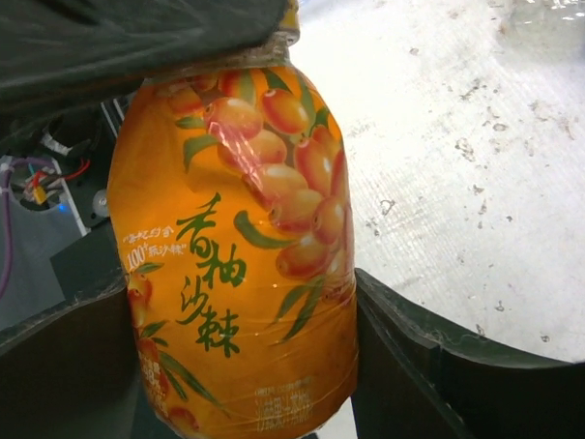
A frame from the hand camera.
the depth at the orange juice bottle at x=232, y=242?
Approx. 8.9cm
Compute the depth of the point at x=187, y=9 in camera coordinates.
Approx. 7.5cm
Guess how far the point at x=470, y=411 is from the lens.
Approx. 6.3cm
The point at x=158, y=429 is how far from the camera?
Approx. 37.2cm
